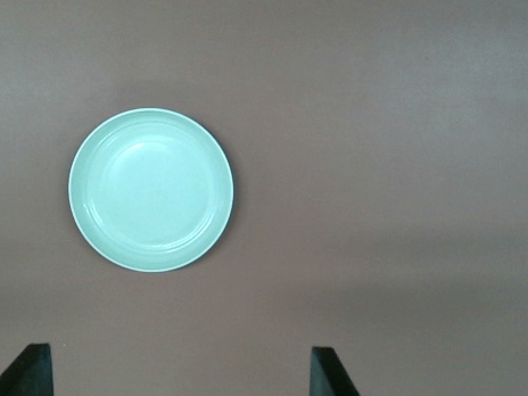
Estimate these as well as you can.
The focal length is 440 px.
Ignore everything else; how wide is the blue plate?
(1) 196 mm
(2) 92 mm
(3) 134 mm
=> (1) 196 mm
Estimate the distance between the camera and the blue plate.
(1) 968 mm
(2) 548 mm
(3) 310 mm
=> (2) 548 mm
